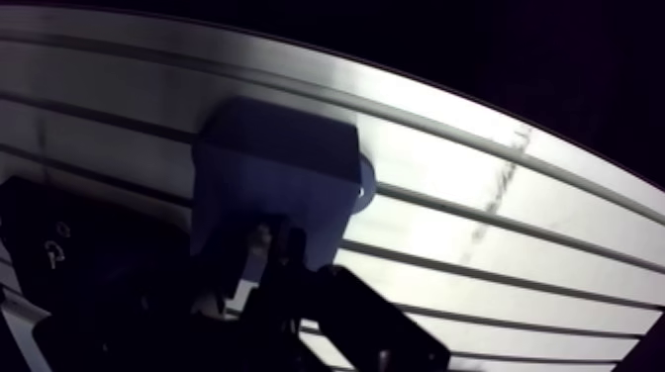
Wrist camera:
Query: What's the z-distance of the spot at (517, 271) from the camera?
Result: Roughly 28.0 centimetres
Query: How far is the spot at (47, 252) away from the spot at (517, 271)?
Result: Roughly 41.8 centimetres
Query: Camera-wise, the spot at (468, 103) or the spot at (198, 167), which is closer?
Result: The spot at (198, 167)
Query: Find the depth of the spot at (650, 221).
Result: Roughly 25.5 centimetres
Query: Depth comparison between the spot at (286, 208) and the spot at (47, 252): which is farther?
Result: The spot at (47, 252)
